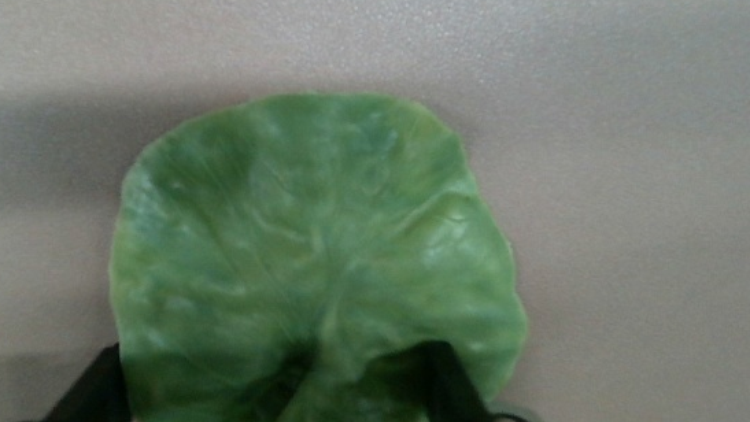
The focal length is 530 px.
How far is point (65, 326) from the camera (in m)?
0.14
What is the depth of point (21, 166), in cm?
13.4
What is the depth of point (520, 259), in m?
0.14
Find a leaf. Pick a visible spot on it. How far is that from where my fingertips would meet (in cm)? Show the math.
Where the fingertips would meet: pixel (279, 355), depth: about 16.4 cm
Leaf: pixel (311, 244), depth: about 11.9 cm
Forward = object depth - fingertip depth = 11.9 - 16.4 = -4.5 cm
Right of the fingertips: about 1.0 cm
Down from the fingertips: about -4.1 cm
Straight-line distance = sqrt(forward^2 + right^2 + down^2) = sqrt((-4.5)^2 + 1.0^2 + (-4.1)^2) = 6.2 cm
